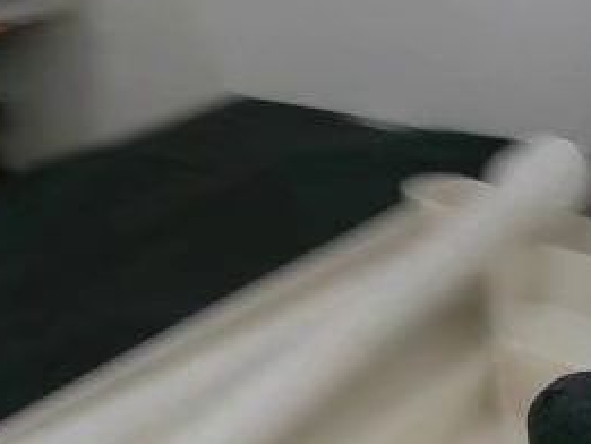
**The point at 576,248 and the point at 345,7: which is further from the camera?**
point at 345,7

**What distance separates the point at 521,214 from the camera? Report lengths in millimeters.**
530

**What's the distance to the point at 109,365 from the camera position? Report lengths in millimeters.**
467

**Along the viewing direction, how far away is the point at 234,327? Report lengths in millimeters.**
464

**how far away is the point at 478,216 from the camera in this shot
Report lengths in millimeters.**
520

